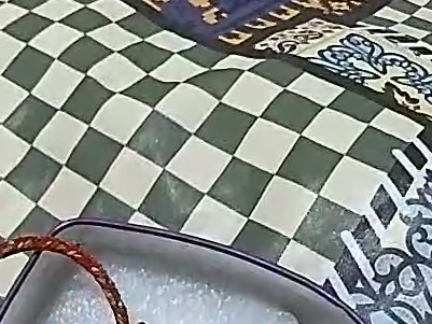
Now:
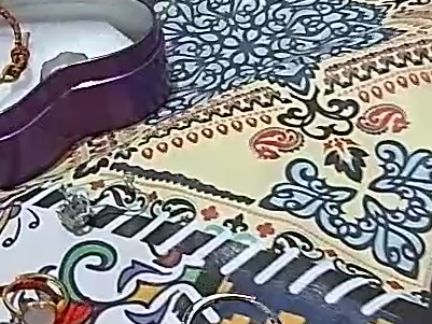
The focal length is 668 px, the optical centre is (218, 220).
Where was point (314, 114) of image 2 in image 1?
out of view
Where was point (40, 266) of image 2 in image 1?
out of view
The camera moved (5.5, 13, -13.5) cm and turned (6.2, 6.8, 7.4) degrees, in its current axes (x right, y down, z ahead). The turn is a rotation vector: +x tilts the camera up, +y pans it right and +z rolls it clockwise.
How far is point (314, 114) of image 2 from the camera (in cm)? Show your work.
In image 1: out of view, so can't triangulate
Depth ≈ 22.5 cm
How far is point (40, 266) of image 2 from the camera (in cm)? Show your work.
In image 1: out of view, so can't triangulate
Depth ≈ 19.0 cm
